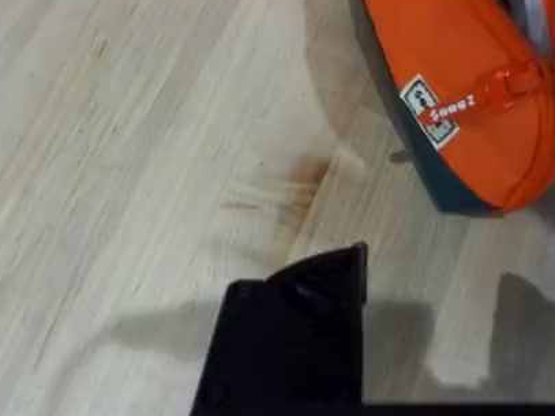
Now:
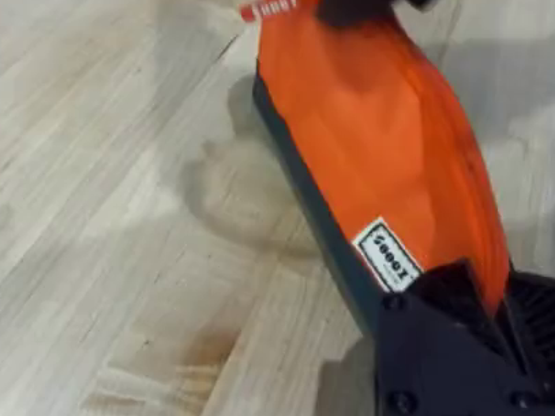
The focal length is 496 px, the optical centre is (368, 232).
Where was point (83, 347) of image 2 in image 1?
[215, 165]
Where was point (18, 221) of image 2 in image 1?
[150, 62]
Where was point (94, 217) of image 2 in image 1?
[208, 59]
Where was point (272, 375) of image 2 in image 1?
[357, 193]
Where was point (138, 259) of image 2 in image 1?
[247, 97]
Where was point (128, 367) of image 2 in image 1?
[249, 181]
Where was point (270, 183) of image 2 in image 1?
[351, 30]
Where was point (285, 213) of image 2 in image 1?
[365, 59]
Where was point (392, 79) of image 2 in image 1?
out of view
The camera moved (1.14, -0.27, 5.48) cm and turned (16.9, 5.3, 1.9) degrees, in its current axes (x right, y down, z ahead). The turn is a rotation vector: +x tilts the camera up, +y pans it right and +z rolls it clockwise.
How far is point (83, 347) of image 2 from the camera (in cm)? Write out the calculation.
Match in image 1: (215, 165)
Lens distortion: small
Without the rotation = (215, 165) rotated by (-16.9, -5.3, -1.9) degrees = (162, 319)
Shift in x = 162 − 83 = 79 px
Pixels from centre = 162 − 368 = -206 px
Depth = (focal length × move right − pixels from centre × move ahead) ÷ shift = (496 × 1.14 − (-206) × 5.48) ÷ 79 = (565.44 − (-1128.88)) ÷ 79 = 1694.32 ÷ 79 = 21.4 cm
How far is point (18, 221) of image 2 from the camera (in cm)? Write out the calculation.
Match in image 1: (150, 62)
Lens distortion: small
Without the rotation = (150, 62) rotated by (-16.9, -5.3, -1.9) degrees = (103, 218)
Shift in x = 103 − 18 = 85 px
Pixels from centre = 103 − 368 = -265 px
Depth = (focal length × move right − pixels from centre × move ahead) ÷ shift = (496 × 1.14 − (-265) × 5.48) ÷ 85 = (565.44 − (-1452.2)) ÷ 85 = 2017.64 ÷ 85 = 23.7 cm
